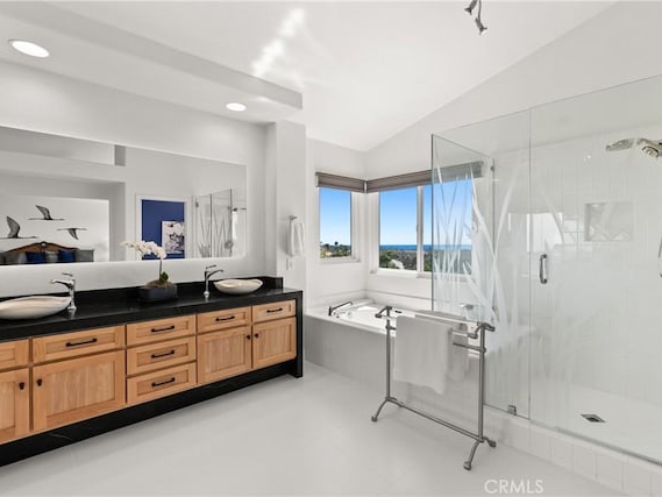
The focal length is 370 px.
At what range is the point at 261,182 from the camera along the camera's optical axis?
12.6 ft

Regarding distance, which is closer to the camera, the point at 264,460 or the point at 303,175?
the point at 264,460

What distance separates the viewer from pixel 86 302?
108 inches

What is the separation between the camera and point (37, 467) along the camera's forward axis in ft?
7.01

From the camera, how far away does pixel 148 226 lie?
3.06m

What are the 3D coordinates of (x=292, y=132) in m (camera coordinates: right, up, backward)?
(-0.40, 1.22, -3.89)

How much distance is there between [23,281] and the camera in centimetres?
255

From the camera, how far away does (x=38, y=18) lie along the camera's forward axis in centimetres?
211

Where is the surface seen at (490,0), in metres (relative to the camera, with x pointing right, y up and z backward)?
(1.18, 1.83, -2.69)

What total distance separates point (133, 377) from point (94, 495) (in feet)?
2.36

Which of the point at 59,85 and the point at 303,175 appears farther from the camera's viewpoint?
the point at 303,175

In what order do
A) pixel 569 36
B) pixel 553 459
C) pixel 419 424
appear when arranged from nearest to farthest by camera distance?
pixel 553 459 → pixel 419 424 → pixel 569 36

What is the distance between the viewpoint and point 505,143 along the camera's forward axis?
2521 millimetres

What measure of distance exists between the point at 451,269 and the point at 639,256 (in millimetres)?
1151

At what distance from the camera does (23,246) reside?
2.54 metres

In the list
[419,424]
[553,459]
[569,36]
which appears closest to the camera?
[553,459]

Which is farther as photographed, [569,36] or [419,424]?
[569,36]

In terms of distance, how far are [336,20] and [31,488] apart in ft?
11.1

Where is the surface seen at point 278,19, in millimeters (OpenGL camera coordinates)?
(-361, 1586, -2558)

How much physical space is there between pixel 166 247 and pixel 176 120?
1107 millimetres

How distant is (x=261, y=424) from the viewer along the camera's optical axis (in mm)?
2579

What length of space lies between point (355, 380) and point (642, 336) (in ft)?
6.97

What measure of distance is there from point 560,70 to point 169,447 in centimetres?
417
